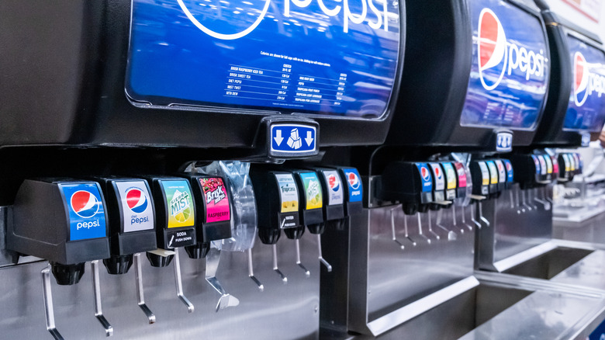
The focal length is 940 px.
- the drink dispensing valve at x=129, y=228 est. width: 5 cm
- max dimension of the drink dispensing valve at x=129, y=228: 18 cm
- viewer distance to the dispenser lever at x=98, y=299: 124 cm
- nearer the camera, the drink dispensing valve at x=129, y=228 or the metal drip tray at x=549, y=263: The drink dispensing valve
- approx. length of the dispenser lever at x=98, y=299: 10 cm
